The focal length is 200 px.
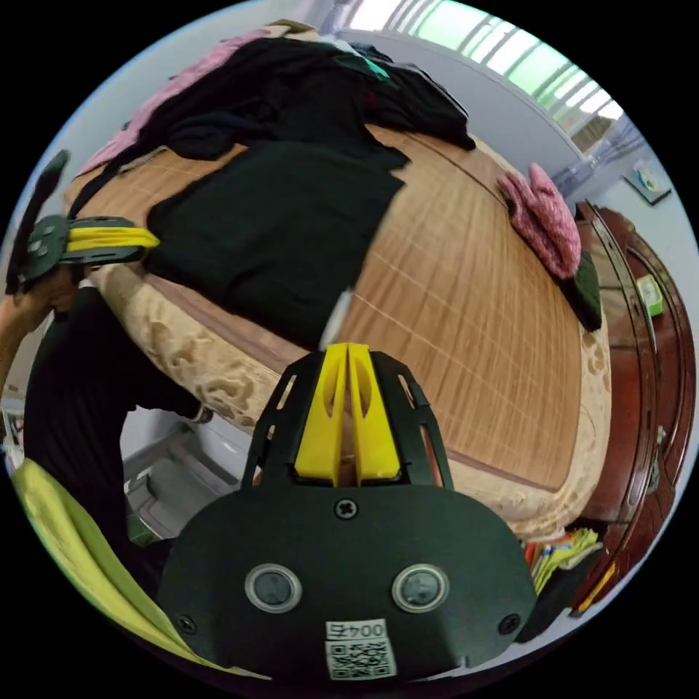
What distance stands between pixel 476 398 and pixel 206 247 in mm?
307

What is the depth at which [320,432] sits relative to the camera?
0.070 m

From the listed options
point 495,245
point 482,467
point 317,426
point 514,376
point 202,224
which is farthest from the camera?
point 495,245

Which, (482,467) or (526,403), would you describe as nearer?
(482,467)

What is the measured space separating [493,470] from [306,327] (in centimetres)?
27.4

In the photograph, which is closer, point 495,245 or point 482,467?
point 482,467

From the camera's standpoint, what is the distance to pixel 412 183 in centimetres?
26.2

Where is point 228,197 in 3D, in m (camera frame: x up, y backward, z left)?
(0.154, -0.145, 0.118)

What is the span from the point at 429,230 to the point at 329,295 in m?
0.200

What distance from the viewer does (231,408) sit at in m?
0.159

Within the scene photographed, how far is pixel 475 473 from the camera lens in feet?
0.600

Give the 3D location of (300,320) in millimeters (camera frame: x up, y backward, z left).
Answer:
(25, -150, 36)

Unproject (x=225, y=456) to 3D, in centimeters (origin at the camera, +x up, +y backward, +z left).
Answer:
(-31.1, -49.6, 36.9)

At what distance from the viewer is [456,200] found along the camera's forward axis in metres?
0.285

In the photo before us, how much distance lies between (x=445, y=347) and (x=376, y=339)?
8.0 cm

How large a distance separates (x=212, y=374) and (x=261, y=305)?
0.238 feet

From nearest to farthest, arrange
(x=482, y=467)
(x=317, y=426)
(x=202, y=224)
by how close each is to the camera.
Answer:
(x=317, y=426) → (x=202, y=224) → (x=482, y=467)

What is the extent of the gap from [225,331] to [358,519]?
0.532 ft

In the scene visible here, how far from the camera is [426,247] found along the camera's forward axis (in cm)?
23.0

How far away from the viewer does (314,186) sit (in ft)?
0.534

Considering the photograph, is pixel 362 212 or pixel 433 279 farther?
pixel 433 279

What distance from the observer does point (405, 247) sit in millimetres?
221

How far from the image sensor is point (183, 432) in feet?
1.516
